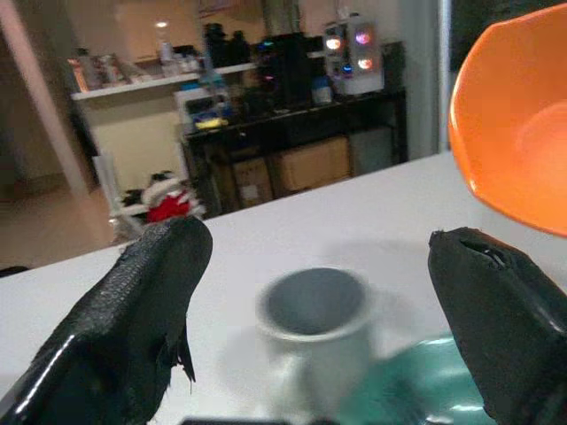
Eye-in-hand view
the spot at (486,289) vs the spot at (268,299) closest - The spot at (486,289)
relative depth the spot at (317,343) wrt the spot at (198,271) - 13 centimetres
the spot at (519,175) depth from viewpoint - 24 centimetres
depth at the spot at (500,412) - 7 centimetres
depth of the spot at (151,266) - 7 centimetres
Euclidean the spot at (500,412)–the spot at (268,299) - 22 centimetres
the spot at (317,343) → the spot at (486,289) length - 17 centimetres
